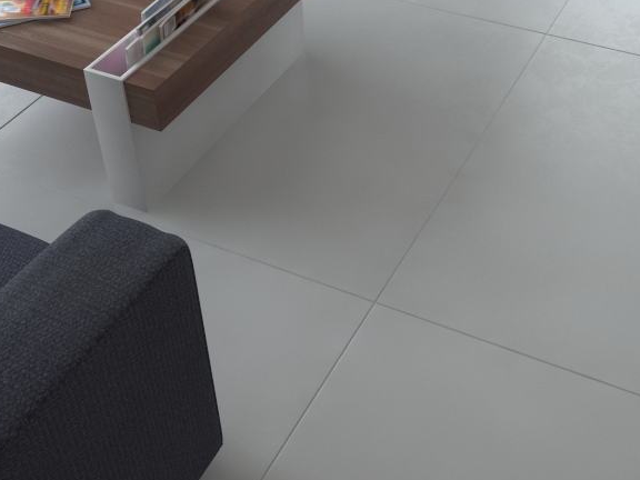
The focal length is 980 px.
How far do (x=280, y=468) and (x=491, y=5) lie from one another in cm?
157

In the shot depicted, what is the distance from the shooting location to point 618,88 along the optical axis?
2.39 meters

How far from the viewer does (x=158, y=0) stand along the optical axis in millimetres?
1996

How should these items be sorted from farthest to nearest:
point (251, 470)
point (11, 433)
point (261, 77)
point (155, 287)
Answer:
point (261, 77) → point (251, 470) → point (155, 287) → point (11, 433)

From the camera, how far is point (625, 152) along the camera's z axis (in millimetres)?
2212

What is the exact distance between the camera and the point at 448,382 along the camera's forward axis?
1768mm

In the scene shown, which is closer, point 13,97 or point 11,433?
point 11,433

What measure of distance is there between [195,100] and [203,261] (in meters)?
0.38

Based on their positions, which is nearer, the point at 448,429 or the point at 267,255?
the point at 448,429

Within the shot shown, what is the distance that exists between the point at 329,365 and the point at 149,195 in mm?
584

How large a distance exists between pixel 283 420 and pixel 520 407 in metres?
0.41

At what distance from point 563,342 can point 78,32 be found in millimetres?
1160

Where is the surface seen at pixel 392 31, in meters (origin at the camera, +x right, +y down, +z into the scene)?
(0.20, -0.57, 2.63)

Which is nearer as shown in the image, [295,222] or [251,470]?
[251,470]

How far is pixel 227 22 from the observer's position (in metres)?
2.04

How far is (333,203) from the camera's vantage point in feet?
6.98

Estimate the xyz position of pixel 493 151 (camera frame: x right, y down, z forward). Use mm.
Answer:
(400, -203, 2234)

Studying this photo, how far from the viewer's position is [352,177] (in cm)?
219

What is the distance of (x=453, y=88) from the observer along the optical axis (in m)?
2.42

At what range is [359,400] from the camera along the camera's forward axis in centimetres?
175

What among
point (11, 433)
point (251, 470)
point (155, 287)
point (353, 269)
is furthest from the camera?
point (353, 269)

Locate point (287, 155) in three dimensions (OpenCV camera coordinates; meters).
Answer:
(-0.08, -0.20, 2.26)

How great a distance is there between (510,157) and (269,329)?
0.72 metres
